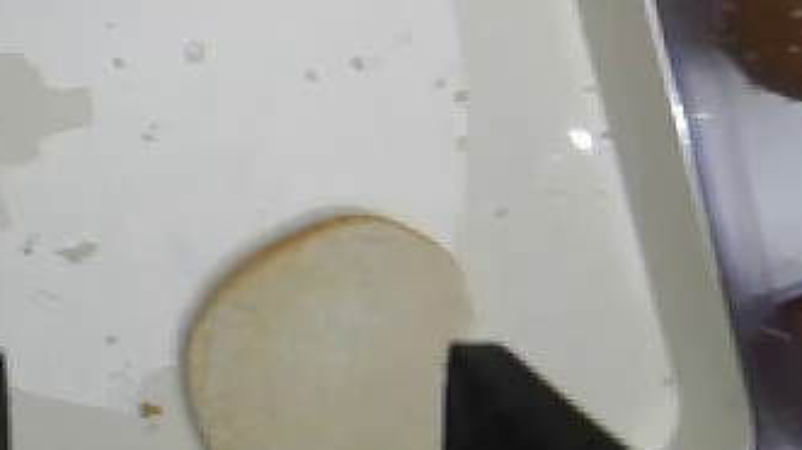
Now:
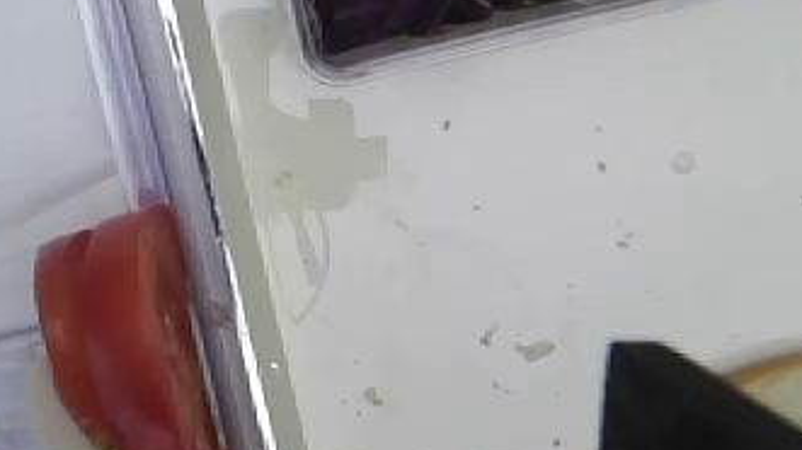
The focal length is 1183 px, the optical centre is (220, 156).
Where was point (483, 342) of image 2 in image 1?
[25, 251]
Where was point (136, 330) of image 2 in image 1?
out of view
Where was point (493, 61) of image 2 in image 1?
out of view
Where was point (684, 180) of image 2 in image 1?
[198, 66]
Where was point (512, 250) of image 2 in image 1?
[40, 155]
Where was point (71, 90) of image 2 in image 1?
out of view
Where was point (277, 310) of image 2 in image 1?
out of view
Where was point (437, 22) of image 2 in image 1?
out of view
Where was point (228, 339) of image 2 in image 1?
out of view
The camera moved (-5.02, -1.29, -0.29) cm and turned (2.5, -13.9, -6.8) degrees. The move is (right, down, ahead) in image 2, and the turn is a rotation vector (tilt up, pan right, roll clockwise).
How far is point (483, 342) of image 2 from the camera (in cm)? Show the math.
In image 1: (25, 251)
Lens distortion: small
Without the rotation = (25, 251) rotated by (-2.5, 13.9, 6.8) degrees = (300, 295)
Shift in x = 300 - 483 = -183 px
Pixels from centre = 300 - 220 = 80 px
Depth = (focal length * move right - pixels from centre * move ahead) / shift = (1183 * (-5.02) - 80 * (-0.29)) / (-183) = (-5938.66 - (-23.2)) / (-183) = -5915.46 / (-183) = 32.3 cm
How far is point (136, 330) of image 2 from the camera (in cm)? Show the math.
In image 1: out of view, so can't triangulate
Depth: about 25.8 cm
